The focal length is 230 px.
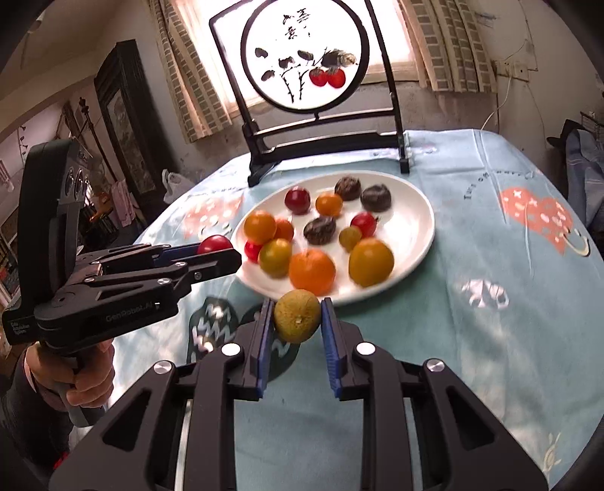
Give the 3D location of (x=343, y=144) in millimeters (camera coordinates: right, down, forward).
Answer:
(95, -221, 460)

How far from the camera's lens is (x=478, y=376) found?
112 mm

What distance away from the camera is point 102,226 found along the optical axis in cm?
233.9

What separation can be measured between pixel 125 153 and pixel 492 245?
2.107 m

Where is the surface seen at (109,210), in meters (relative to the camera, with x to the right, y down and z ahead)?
(-2.331, -0.437, 2.127)

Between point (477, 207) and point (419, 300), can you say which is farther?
point (477, 207)

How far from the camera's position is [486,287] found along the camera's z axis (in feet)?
0.495

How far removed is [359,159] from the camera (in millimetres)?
473

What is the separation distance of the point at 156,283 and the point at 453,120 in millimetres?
1166

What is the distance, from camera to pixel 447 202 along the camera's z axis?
26.7 centimetres

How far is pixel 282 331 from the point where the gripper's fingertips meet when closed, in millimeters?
23

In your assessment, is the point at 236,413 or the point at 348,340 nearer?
the point at 348,340

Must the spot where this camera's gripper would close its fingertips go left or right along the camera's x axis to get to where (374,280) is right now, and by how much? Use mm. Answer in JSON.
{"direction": "right", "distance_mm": 58}

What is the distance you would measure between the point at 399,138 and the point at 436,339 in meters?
0.370

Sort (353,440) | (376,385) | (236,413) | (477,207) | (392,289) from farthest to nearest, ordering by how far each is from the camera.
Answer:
(477,207) → (392,289) → (236,413) → (353,440) → (376,385)

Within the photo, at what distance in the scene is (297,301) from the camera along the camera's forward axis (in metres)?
0.110

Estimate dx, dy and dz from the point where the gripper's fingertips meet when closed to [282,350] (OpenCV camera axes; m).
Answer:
(-0.016, 0.059, 0.068)

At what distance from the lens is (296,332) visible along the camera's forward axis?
0.106 m

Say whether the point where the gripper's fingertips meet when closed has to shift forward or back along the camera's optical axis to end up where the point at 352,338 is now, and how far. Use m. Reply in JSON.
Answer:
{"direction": "back", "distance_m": 0.040}

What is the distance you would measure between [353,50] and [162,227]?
21.72 inches

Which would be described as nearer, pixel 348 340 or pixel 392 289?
pixel 348 340

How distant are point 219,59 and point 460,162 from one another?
1340mm

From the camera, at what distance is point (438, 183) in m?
0.312

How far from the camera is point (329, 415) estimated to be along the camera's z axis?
139mm

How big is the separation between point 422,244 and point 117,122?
2023 mm

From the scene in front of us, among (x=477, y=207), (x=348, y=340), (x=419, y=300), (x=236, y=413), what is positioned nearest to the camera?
(x=348, y=340)

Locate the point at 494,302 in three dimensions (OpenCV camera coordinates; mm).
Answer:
(162, 47, 137)
